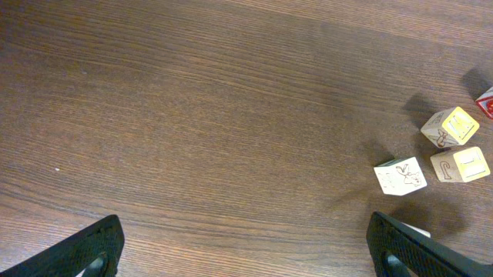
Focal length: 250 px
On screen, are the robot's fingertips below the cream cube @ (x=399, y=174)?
yes
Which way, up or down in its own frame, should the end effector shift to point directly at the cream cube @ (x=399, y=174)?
down
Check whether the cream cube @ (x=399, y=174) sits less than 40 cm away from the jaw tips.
yes
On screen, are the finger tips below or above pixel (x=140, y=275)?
above
